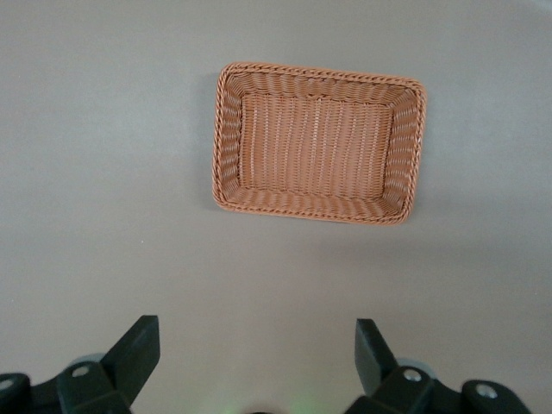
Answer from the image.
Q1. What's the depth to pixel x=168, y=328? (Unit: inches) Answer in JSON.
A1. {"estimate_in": 26.5}

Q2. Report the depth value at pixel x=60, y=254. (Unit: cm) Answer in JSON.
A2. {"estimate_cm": 64.9}

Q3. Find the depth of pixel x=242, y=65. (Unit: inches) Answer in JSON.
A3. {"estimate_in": 21.2}

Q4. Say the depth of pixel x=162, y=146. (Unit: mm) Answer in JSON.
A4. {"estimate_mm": 615}

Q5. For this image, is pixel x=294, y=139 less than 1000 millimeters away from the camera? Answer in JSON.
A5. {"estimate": true}

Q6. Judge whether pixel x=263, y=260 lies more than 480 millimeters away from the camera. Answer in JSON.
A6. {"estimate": true}

